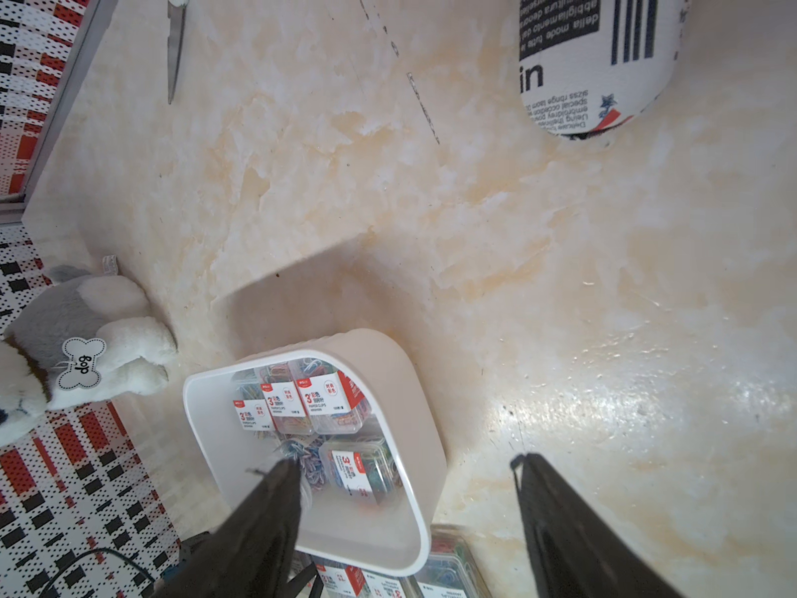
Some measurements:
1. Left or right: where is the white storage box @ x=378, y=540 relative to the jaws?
left
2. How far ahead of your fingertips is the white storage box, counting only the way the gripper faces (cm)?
about 9.1cm
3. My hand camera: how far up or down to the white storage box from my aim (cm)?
18.9cm down
